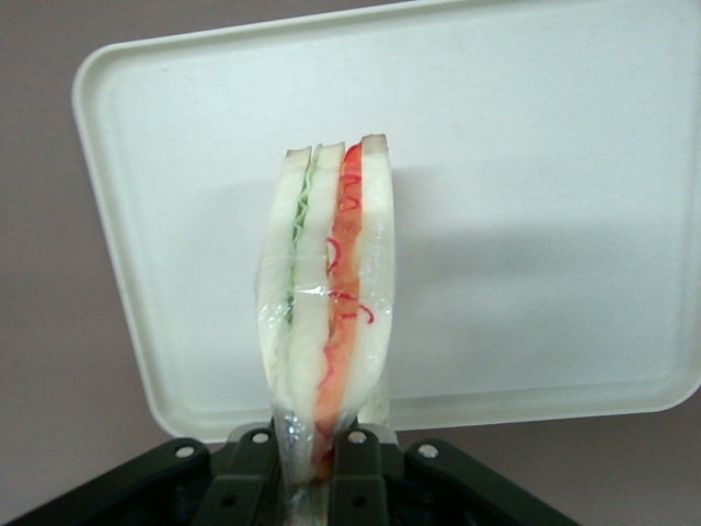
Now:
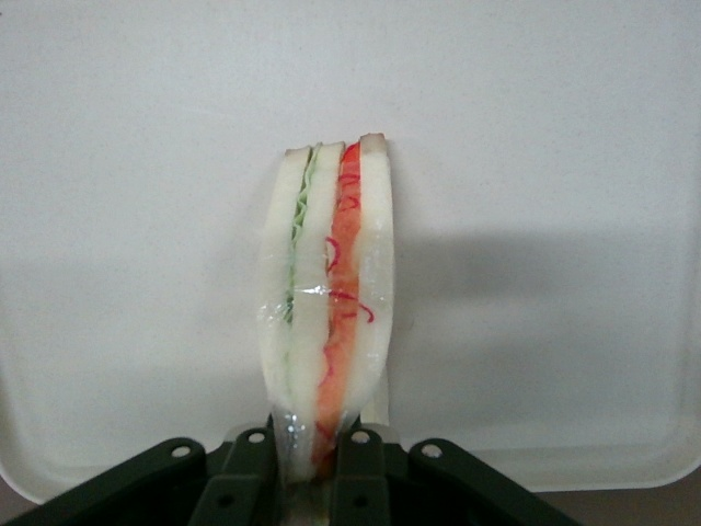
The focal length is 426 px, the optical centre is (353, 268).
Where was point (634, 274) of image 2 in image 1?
[641, 248]
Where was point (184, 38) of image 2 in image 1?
[300, 82]
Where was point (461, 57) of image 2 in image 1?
[508, 90]
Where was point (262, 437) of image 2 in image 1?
on the gripper
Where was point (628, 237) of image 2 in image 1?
[636, 220]
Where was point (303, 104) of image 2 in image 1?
[390, 128]
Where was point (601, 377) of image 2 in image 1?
[618, 328]
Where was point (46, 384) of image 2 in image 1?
[186, 348]
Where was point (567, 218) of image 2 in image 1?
[590, 207]
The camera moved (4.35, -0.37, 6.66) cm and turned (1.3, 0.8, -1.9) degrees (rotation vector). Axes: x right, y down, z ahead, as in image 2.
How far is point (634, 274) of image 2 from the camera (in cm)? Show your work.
In image 1: (641, 248)
Lens distortion: small
With the camera's turn undone = (641, 248) rotated by (-1.3, -0.8, 1.9) degrees = (633, 267)
Disparity in y = 267 − 274 = -7 px, too small to triangulate
Depth ≈ 20.2 cm
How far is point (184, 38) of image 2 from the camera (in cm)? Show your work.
In image 1: (300, 82)
Lens distortion: small
With the camera's turn undone = (300, 82) rotated by (-1.3, -0.8, 1.9) degrees = (300, 91)
Disparity in x = 300 − 184 = 116 px
Pixels from centre = 300 − 353 = -53 px
Depth = (focal length × move right − pixels from centre × move ahead) ÷ disparity = (426 × 4.35 − (-53) × 6.66) ÷ 116 = (1853.1 − (-352.98)) ÷ 116 = 2206.08 ÷ 116 = 19.0 cm
